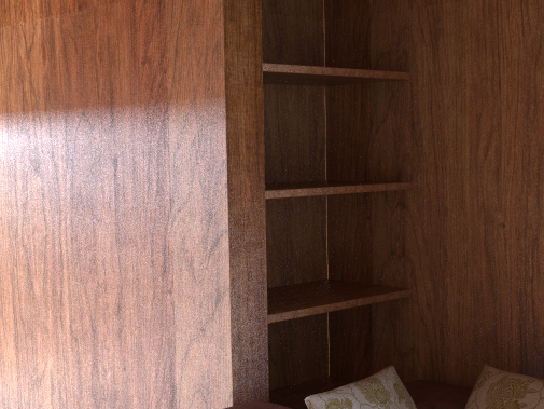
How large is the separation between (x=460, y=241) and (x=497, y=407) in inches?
26.1

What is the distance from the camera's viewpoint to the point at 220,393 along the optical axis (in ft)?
9.36

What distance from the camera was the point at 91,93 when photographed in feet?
10.7

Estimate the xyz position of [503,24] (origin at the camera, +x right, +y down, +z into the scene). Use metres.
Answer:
(0.74, -0.57, 3.04)

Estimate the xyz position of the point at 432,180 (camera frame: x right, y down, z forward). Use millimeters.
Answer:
(552, -81, 3275)

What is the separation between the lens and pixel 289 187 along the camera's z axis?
3093 millimetres

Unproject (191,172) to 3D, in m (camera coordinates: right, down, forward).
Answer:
(-0.24, -0.10, 2.89)

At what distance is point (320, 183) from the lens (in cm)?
331

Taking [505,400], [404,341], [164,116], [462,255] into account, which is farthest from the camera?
[404,341]

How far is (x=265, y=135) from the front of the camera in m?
3.43

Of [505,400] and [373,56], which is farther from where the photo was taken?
[373,56]

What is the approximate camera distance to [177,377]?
301 centimetres

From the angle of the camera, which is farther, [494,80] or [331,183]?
[331,183]

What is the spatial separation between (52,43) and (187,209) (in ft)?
3.09

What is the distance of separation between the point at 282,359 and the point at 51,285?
90 centimetres

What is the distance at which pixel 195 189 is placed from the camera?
2886 millimetres

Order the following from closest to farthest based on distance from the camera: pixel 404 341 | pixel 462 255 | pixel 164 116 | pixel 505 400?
pixel 505 400, pixel 164 116, pixel 462 255, pixel 404 341

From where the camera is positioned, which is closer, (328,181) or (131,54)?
(131,54)

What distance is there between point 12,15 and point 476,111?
177cm

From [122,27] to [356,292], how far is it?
1182mm

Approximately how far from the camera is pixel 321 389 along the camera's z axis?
3.49 metres

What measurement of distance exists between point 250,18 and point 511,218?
1044 mm

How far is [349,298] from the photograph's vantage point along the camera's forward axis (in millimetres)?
3187
